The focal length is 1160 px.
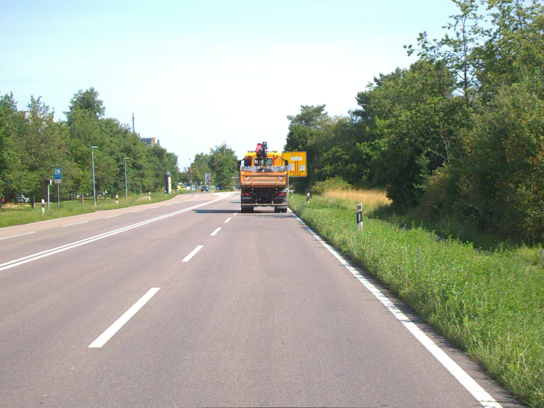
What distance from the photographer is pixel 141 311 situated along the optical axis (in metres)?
13.9

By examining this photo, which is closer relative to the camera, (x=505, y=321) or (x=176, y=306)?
(x=505, y=321)

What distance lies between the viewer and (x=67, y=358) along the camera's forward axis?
10.1 meters

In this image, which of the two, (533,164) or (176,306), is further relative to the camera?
(533,164)

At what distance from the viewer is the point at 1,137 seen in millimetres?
71903

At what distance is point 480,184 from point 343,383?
79.7 feet

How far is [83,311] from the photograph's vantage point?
1386 centimetres

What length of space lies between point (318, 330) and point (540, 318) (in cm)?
226

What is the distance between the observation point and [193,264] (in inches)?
860

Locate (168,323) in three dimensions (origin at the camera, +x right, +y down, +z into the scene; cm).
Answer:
(-112, 129, 1267)

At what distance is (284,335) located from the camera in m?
11.7

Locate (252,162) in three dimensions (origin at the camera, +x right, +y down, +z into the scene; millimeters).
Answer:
(-1012, -2124, 60533)

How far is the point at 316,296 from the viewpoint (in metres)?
15.8

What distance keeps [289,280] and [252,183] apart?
42285mm

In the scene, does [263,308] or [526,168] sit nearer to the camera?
[263,308]

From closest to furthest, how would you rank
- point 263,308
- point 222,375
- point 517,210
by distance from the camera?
point 222,375
point 263,308
point 517,210

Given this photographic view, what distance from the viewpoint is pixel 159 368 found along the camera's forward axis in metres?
9.60

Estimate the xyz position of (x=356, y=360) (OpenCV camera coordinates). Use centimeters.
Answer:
(73, 134, 1003)

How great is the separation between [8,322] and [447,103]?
38813 mm

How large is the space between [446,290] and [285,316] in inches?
72.7

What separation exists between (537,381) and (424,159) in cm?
4295

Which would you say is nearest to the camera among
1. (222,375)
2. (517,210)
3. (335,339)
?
(222,375)

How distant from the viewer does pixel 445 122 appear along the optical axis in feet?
167
